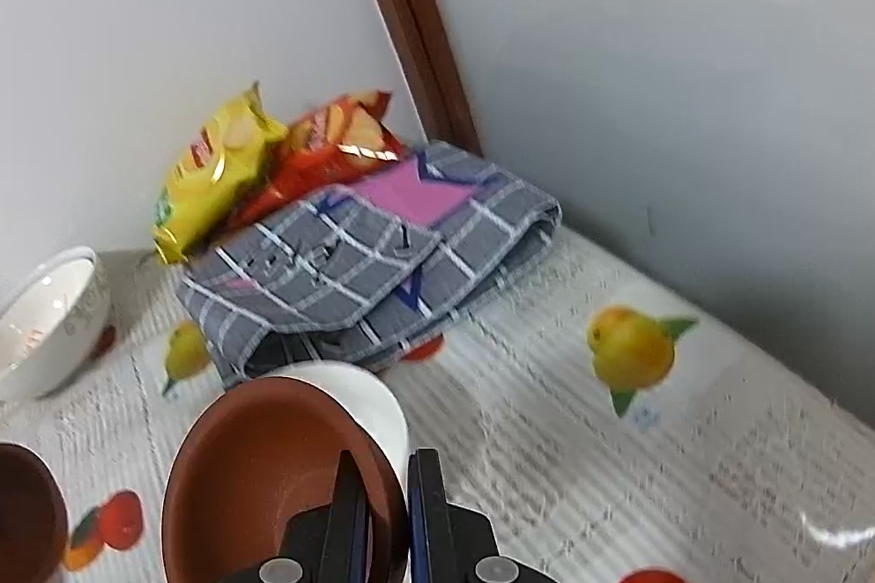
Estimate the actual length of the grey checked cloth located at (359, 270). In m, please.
0.250
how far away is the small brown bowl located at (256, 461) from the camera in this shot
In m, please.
0.135
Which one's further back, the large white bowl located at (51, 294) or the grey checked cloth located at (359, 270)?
large white bowl
